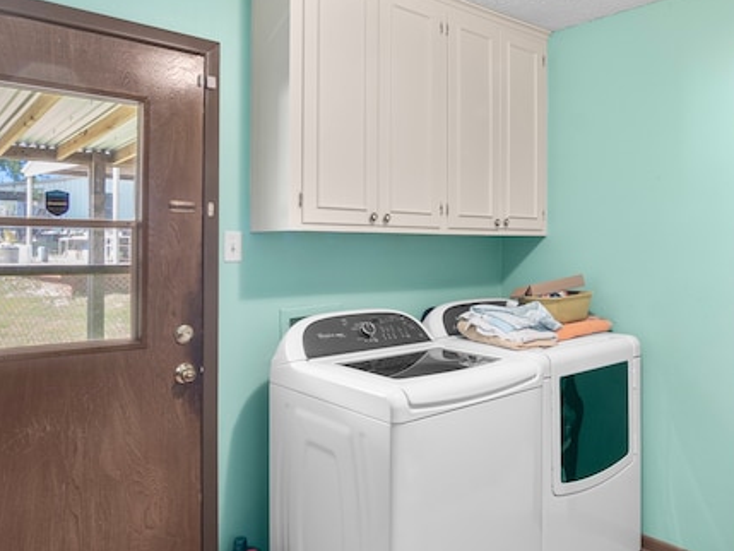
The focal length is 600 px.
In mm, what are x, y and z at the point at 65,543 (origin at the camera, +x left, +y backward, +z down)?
(921, -1992, 826)

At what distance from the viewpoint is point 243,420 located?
2334 millimetres

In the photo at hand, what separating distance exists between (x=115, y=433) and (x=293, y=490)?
605 mm

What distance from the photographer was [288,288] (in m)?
2.43

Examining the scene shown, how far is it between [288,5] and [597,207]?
5.26 feet

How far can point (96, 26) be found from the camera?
1.97 m

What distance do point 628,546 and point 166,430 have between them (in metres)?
1.92

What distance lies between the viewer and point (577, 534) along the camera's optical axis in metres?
2.24

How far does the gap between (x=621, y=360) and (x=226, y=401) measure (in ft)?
5.21

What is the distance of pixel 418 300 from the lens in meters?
2.84

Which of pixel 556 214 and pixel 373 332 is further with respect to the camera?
pixel 556 214

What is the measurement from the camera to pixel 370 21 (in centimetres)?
223

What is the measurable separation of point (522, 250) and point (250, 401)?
5.13 feet

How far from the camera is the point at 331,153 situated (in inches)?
85.2

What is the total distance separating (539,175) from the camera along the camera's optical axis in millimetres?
2863

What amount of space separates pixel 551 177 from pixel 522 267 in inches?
19.4

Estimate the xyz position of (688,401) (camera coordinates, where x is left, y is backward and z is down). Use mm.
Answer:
(-1348, -2417, 528)

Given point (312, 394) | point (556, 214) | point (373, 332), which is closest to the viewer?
point (312, 394)

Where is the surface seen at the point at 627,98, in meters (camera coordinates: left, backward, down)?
(-1.16, -2.56, -0.79)

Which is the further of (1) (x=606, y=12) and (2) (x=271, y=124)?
(1) (x=606, y=12)

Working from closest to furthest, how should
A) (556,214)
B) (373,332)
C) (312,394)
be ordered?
(312,394) < (373,332) < (556,214)

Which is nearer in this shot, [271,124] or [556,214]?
[271,124]

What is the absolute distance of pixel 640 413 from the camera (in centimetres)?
257
